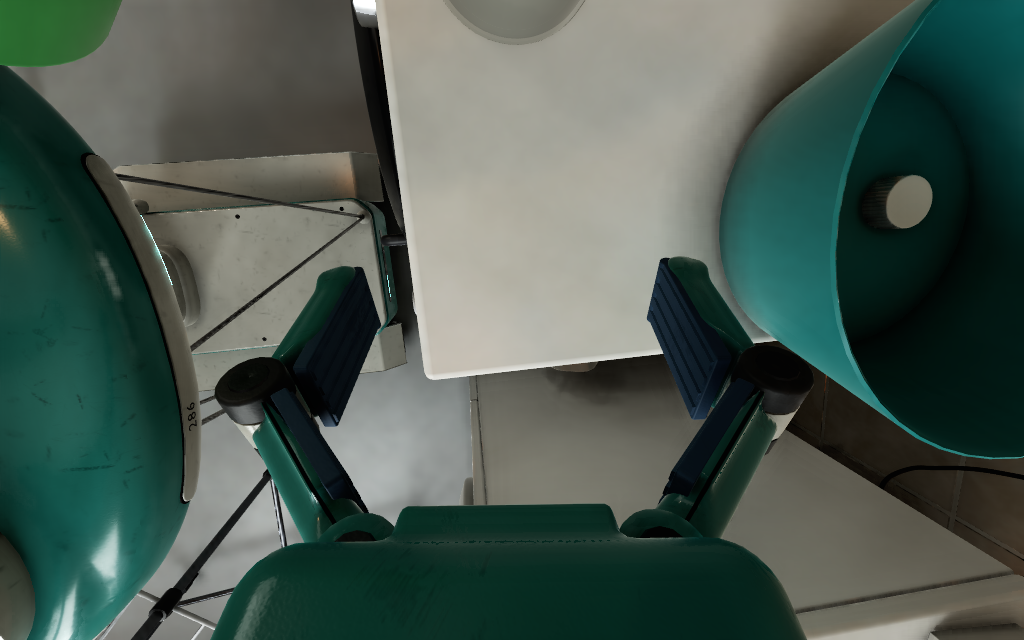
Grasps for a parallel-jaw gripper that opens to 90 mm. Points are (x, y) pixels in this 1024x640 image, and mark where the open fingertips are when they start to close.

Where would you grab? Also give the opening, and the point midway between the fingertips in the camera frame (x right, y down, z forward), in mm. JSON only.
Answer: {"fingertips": [[881, 243], [891, 161]], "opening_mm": 57, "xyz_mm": [270, -85, 298]}

